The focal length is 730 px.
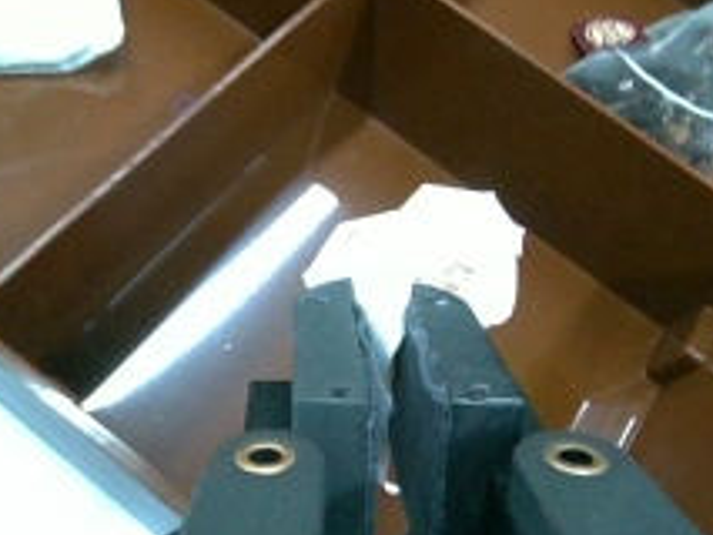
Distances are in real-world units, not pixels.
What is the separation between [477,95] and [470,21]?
0.02 meters

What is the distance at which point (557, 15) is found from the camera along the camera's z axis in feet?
0.81

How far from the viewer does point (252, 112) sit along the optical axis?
6.63 inches

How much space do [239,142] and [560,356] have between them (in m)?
0.10

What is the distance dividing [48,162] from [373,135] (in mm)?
89

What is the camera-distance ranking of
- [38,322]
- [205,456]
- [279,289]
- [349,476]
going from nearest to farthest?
[349,476], [38,322], [205,456], [279,289]

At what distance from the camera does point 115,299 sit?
6.68 inches

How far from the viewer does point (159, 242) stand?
0.17 metres

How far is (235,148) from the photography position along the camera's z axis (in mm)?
174

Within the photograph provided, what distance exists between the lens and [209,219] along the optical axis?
0.18 m

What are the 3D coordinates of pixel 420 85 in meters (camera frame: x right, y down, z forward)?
(0.016, -0.048, 0.194)

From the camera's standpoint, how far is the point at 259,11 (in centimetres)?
20.9

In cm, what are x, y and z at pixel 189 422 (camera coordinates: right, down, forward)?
(-3.9, 3.6, 16.5)

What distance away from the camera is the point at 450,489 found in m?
0.08

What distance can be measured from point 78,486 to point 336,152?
0.361ft

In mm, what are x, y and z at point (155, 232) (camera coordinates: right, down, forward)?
(-46, -8, 165)

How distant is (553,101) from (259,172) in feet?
0.25

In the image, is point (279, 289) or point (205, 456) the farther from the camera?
point (279, 289)

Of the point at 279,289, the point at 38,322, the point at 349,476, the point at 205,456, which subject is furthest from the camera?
the point at 279,289

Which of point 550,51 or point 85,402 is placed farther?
point 550,51

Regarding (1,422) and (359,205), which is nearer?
(1,422)

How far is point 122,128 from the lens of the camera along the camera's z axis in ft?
0.63

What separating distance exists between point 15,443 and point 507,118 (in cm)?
14.0
